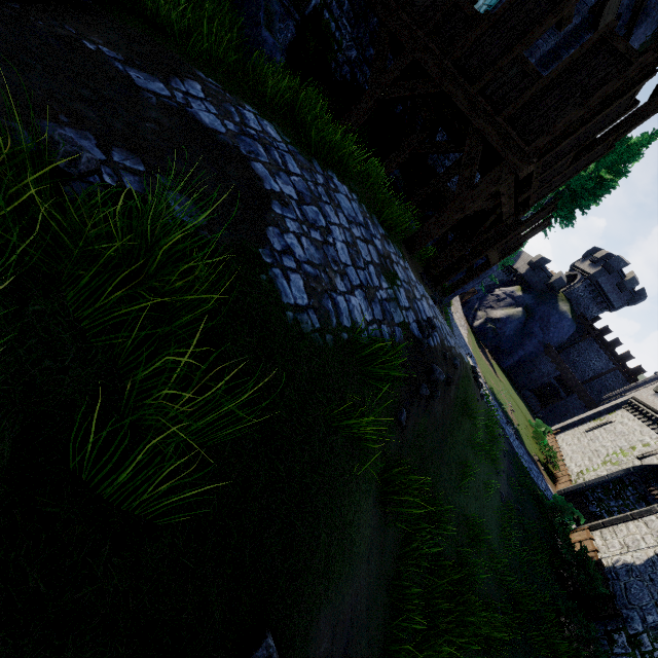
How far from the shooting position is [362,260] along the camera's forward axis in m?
4.62

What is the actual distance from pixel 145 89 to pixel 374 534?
5179mm

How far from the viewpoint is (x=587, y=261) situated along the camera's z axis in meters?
42.5

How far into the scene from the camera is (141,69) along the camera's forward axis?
3334mm

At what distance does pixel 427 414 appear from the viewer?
17.7 ft

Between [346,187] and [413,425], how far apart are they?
3957 mm

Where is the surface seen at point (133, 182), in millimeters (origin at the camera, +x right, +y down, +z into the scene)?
(-1381, -1033, 2320)

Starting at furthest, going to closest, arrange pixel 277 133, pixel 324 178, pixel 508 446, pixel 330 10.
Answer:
pixel 508 446, pixel 330 10, pixel 324 178, pixel 277 133

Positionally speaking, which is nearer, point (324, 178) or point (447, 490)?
point (324, 178)

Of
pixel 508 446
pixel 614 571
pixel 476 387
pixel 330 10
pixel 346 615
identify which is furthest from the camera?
pixel 508 446

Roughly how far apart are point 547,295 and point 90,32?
4774cm

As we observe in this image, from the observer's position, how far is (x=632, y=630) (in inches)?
459

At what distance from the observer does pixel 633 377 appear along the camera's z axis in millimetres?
41906

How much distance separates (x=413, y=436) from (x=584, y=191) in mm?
27759

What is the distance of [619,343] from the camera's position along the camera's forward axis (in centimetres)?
4256

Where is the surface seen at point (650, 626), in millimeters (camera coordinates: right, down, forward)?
(11208, 10383, 11477)

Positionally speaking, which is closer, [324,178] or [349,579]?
[349,579]

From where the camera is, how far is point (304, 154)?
4758mm

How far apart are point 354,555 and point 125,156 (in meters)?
3.84

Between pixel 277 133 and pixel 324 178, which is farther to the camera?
pixel 324 178

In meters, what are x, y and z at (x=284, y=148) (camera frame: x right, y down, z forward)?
(-0.60, -2.41, 4.40)

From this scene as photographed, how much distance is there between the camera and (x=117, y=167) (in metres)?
2.31

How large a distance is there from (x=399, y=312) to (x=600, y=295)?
4812 centimetres
